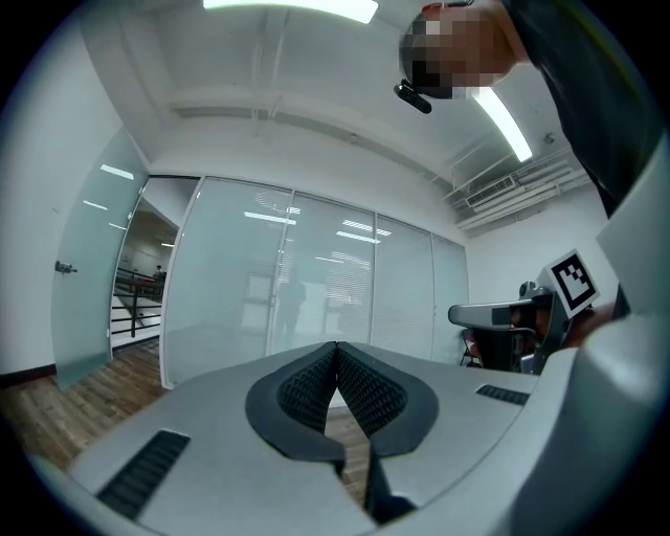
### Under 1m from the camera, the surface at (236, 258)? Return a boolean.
False

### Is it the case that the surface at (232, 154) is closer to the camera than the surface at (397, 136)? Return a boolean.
True

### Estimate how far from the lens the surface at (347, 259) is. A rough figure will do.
1.8m.

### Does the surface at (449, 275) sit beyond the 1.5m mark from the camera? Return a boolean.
True

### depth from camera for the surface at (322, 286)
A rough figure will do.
1.6m.

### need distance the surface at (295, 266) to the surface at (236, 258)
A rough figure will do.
0.6m.

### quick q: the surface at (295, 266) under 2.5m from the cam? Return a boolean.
True

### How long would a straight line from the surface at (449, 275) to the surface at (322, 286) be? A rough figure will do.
2.2m.

